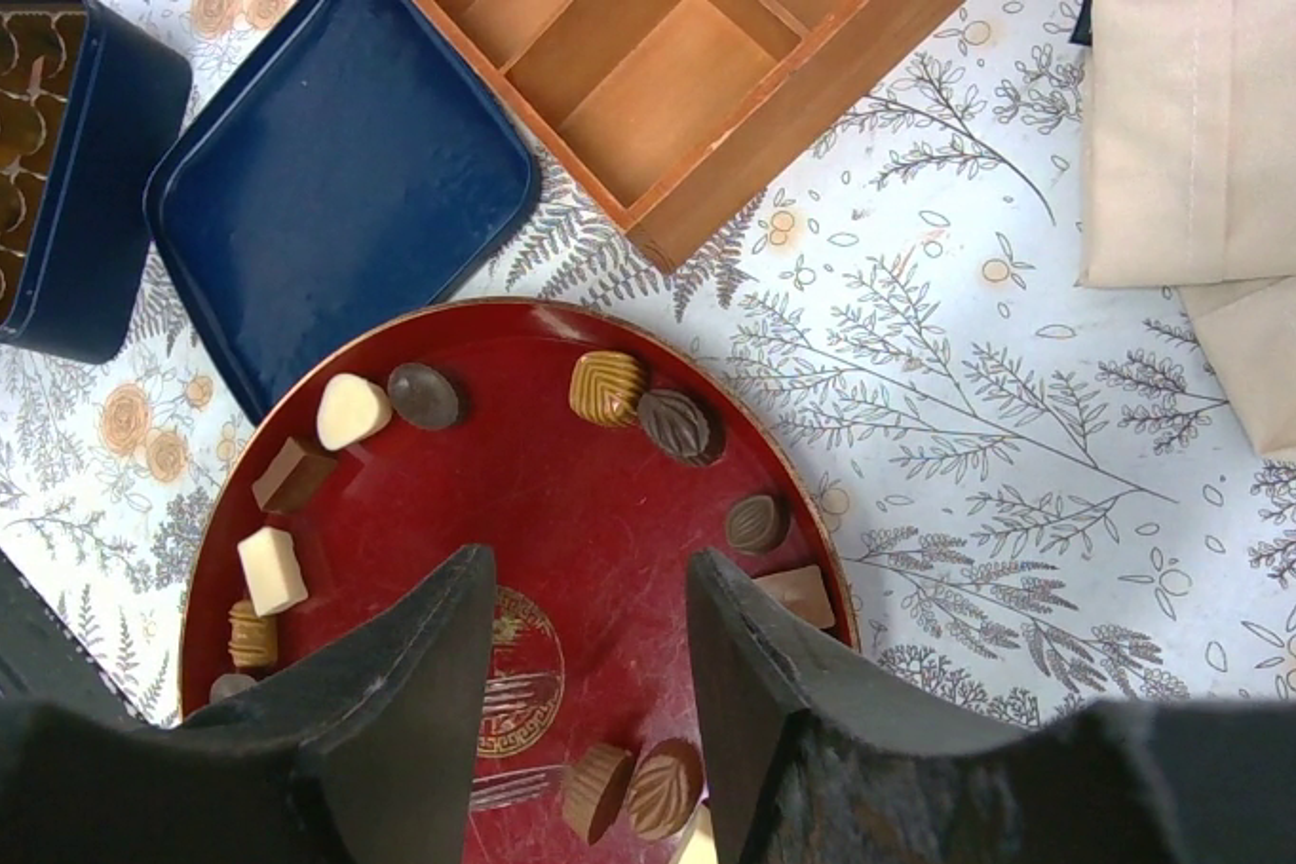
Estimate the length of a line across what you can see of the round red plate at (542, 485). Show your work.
Real span ≈ 19.1 cm
Edges: (485, 775), (588, 311)
Apparent span = √((588 − 485)² + (775 − 311)²) = 475 px
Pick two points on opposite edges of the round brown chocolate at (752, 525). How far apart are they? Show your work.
Real span ≈ 2.1 cm
Edges: (726, 525), (787, 525)
Apparent span = 787 − 726 = 61 px
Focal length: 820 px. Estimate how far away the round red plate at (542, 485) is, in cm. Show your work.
Distance = focal length × real span / apparent span = 820 × 19.1 / 475 = 33.0 cm
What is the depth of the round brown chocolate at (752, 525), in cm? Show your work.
Distance = focal length × real span / apparent span = 820 × 2.1 / 61 = 28.2 cm
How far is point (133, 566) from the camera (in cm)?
43.3
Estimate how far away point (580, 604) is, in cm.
32.6
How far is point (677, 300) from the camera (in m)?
0.328
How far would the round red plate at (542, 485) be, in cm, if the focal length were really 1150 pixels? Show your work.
Distance = focal length × real span / apparent span = 1150 × 19.1 / 475 = 46.2 cm
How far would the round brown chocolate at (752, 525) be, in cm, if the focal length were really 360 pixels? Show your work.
Distance = focal length × real span / apparent span = 360 × 2.1 / 61 = 12.4 cm
